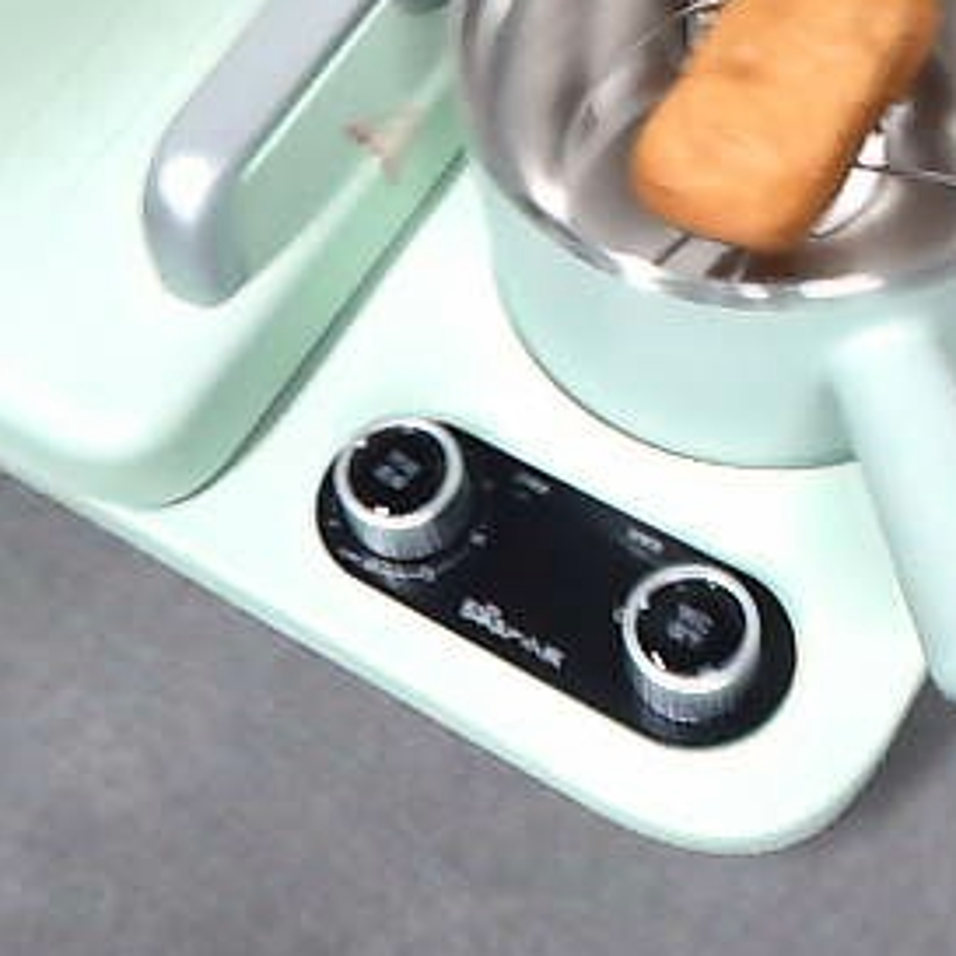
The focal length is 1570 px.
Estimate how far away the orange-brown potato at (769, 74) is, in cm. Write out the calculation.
Physical size ~ 4.4 cm
Edges: (708, 34), (863, 136)
Size in pixels = sqrt((863 - 708)**2 + (136 - 34)**2) = 186 px
Distance = focal length * physical size / size in pixels = 1570 * 4.4 / 186 = 37.1 cm
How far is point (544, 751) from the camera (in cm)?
39.0
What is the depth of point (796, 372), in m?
0.366
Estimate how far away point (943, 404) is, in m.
0.348
